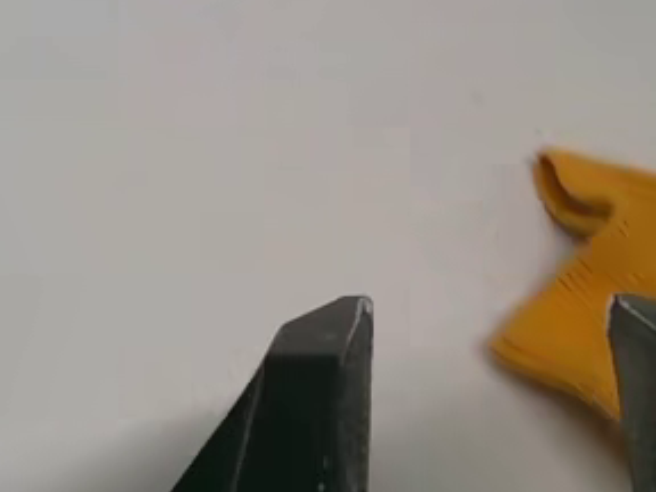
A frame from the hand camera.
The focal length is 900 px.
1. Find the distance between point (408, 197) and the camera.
about 17.2 centimetres
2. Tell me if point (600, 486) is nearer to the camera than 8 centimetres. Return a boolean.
false
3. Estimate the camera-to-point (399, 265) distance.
about 16.1 centimetres
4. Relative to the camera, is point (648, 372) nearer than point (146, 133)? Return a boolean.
true
